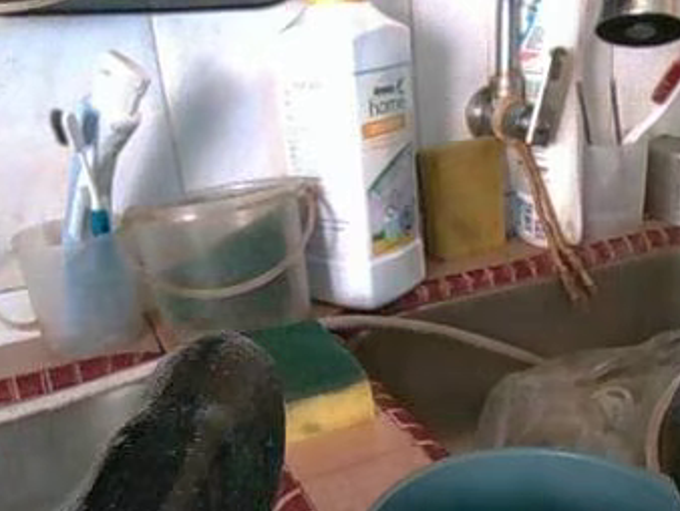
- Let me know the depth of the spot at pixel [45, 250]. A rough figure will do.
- It's roughly 53 cm from the lens.
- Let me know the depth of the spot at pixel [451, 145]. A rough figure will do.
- It's roughly 65 cm from the lens.
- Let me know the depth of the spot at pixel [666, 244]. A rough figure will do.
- It's roughly 68 cm from the lens.
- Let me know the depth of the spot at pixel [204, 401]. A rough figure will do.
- It's roughly 8 cm from the lens.
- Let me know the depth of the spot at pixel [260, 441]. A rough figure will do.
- It's roughly 9 cm from the lens.
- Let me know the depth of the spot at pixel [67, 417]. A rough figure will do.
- It's roughly 52 cm from the lens.
